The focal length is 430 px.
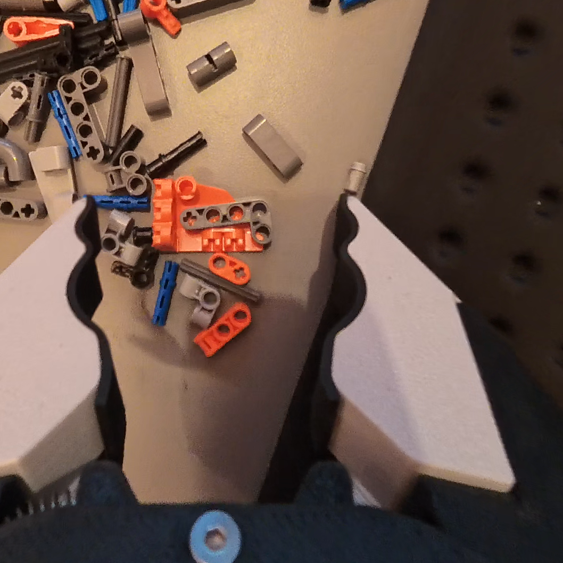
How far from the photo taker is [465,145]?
0.139 m

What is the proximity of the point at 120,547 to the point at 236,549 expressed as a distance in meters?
0.013

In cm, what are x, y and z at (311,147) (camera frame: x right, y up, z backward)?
(1.0, 4.8, -15.2)

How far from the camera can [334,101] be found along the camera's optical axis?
0.150 metres

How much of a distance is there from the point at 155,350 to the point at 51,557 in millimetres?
115

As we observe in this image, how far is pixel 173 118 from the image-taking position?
0.144 metres

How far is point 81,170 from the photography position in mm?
144

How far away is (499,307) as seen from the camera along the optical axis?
148 mm

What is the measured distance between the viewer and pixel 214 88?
0.144 m

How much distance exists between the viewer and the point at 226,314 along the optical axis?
0.508ft

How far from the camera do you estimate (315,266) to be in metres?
0.160

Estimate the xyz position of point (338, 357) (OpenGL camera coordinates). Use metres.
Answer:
(0.009, -0.013, -0.080)

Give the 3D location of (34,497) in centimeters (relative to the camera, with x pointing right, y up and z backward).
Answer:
(-3.7, -3.2, -6.2)

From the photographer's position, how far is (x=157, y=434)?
0.545 ft

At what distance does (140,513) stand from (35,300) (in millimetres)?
51
